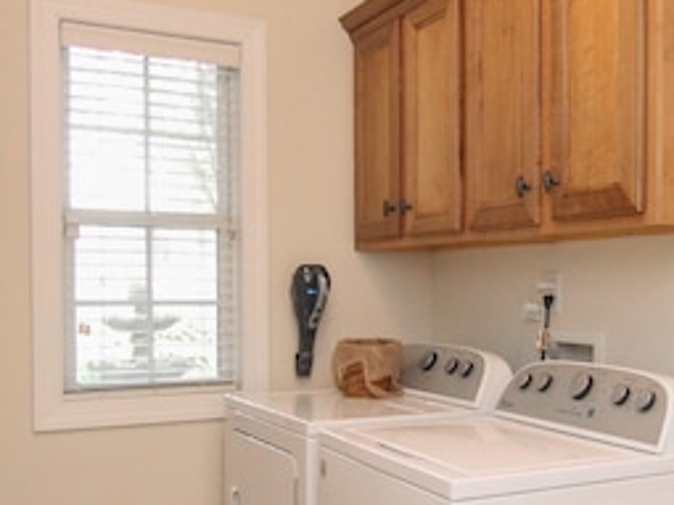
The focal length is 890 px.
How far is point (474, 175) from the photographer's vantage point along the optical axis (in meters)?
2.56

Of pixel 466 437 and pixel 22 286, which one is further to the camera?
pixel 22 286

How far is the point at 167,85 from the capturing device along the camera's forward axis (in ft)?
10.6

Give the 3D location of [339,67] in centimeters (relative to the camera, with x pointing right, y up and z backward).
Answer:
(3, 68, -343)

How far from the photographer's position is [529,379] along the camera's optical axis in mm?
2410

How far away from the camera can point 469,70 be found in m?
2.59

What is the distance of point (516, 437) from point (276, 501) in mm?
754

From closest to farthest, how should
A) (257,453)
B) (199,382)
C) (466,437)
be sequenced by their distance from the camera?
(466,437), (257,453), (199,382)

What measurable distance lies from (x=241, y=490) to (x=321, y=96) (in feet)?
4.81

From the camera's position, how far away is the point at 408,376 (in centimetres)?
306

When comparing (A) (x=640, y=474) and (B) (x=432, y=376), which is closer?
(A) (x=640, y=474)

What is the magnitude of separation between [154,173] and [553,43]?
1551 mm

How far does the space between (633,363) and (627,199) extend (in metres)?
0.64

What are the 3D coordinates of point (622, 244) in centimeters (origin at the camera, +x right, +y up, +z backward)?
(81, 2, -245)

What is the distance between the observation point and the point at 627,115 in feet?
6.37

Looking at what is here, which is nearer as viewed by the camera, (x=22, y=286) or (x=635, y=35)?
(x=635, y=35)

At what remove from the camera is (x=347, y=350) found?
307 centimetres

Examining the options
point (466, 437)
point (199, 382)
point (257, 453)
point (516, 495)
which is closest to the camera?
point (516, 495)

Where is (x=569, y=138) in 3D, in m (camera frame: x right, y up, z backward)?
(0.57, 0.28, -2.14)

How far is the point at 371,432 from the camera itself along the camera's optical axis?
2242mm

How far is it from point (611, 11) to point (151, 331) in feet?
6.25

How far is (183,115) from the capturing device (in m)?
3.26

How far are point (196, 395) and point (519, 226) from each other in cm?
140
